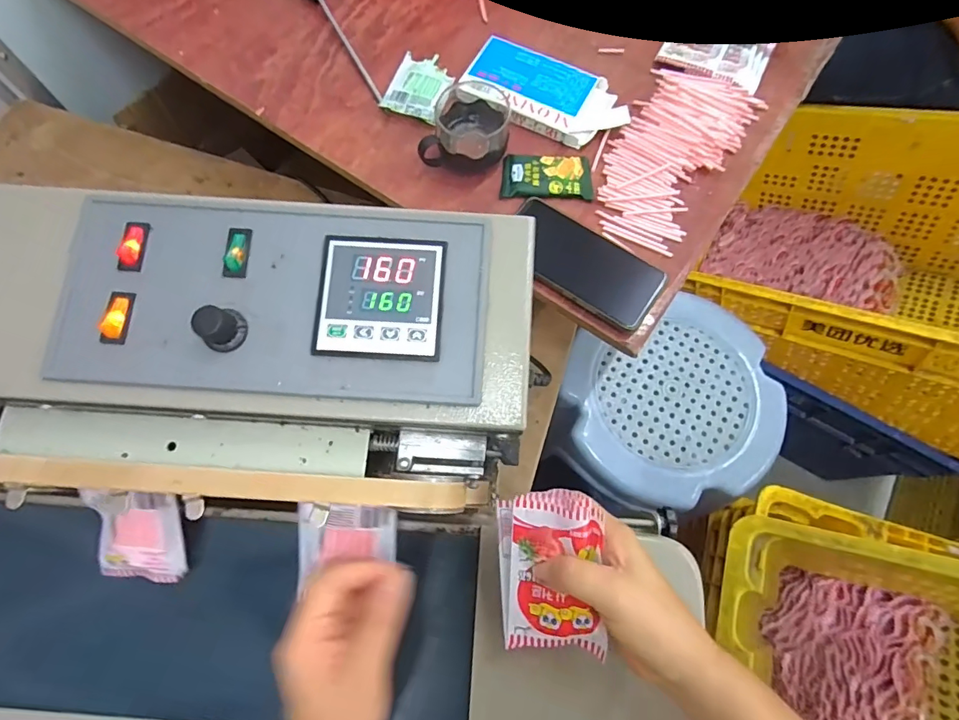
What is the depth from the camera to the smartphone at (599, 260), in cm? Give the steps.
Edge pixels: (518, 212), (659, 295)
Physical span parallel to the image plane ≈ 16.3 cm
Span in the image = √((659 - 518)² + (295 - 212)²) = 164 px
Focal length ≈ 480 px
Distance = focal length · physical span / span in the image = 480 · 16.3 / 164 = 47.7 cm
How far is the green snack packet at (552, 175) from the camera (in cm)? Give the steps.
Edge pixels: (502, 175), (591, 179)
Physical span parallel to the image plane ≈ 9.4 cm
Span in the image = √((591 - 502)² + (179 - 175)²) = 89 px
Distance = focal length · physical span / span in the image = 480 · 9.4 / 89 = 50.7 cm
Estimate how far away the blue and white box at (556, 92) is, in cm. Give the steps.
Edge pixels: (475, 56), (629, 122)
Physical span parallel to the image plane ≈ 18.8 cm
Span in the image = √((629 - 475)² + (122 - 56)²) = 168 px
Distance = focal length · physical span / span in the image = 480 · 18.8 / 168 = 53.7 cm
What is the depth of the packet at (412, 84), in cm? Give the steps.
Edge pixels: (437, 55), (407, 116)
Physical span parallel to the image plane ≈ 7.8 cm
Span in the image = √((437 - 407)² + (116 - 55)²) = 68 px
Distance = focal length · physical span / span in the image = 480 · 7.8 / 68 = 55.1 cm
